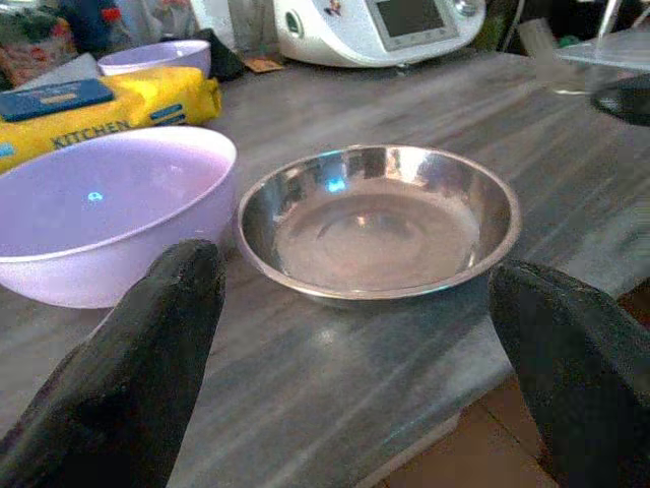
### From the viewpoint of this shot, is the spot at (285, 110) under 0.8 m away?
yes

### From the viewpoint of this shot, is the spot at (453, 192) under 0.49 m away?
yes

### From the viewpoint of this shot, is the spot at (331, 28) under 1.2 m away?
yes

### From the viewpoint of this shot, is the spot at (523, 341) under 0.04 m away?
no

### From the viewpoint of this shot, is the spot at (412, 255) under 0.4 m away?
yes

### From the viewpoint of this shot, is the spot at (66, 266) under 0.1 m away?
no

